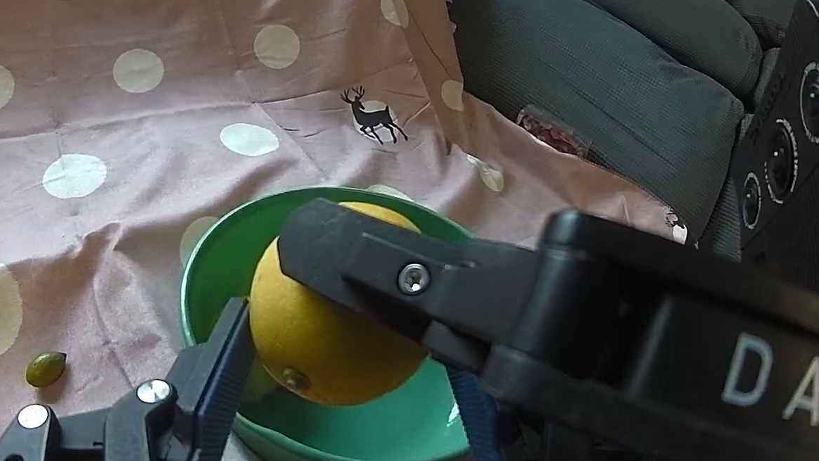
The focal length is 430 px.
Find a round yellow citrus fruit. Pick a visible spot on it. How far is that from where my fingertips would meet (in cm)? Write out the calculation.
Where the fingertips would meet: pixel (354, 312), depth ≈ 13.1 cm
Round yellow citrus fruit: pixel (324, 350), depth ≈ 8.8 cm
Ahead = object depth - fingertip depth = 8.8 - 13.1 = -4.3 cm
Right of the fingertips ≈ -0.6 cm
Down from the fingertips ≈ -0.3 cm
Total distance = sqrt(ahead^2 + right^2 + down^2) = sqrt((-4.3)^2 + (-0.6)^2 + (-0.3)^2) = 4.4 cm
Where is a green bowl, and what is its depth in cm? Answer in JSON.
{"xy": [387, 440], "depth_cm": 23.6}
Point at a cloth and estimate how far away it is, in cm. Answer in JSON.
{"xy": [70, 106], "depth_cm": 41.0}
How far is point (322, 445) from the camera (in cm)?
22.4
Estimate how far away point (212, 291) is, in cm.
24.1
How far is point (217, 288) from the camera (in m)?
0.25
